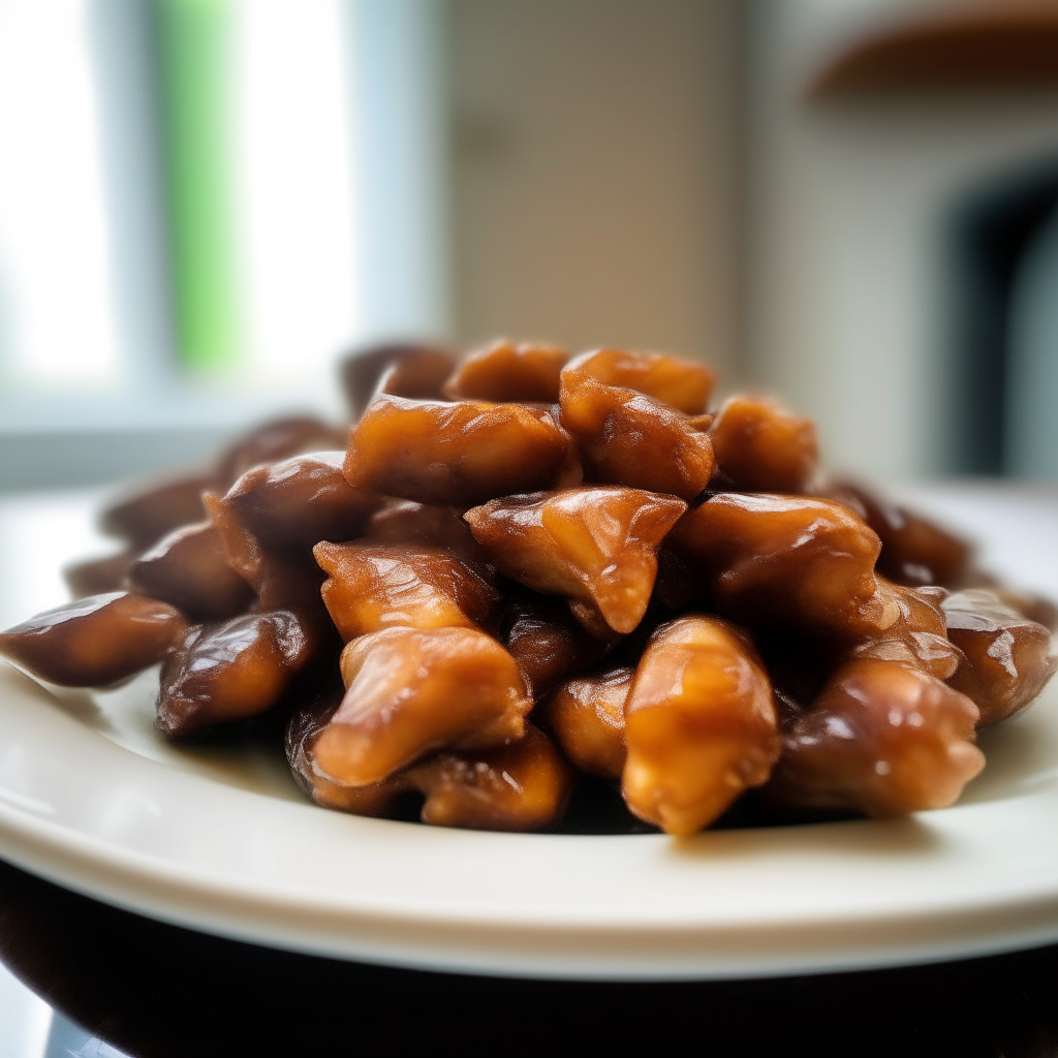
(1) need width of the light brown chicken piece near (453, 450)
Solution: About 0.018 meters, judging by the image.
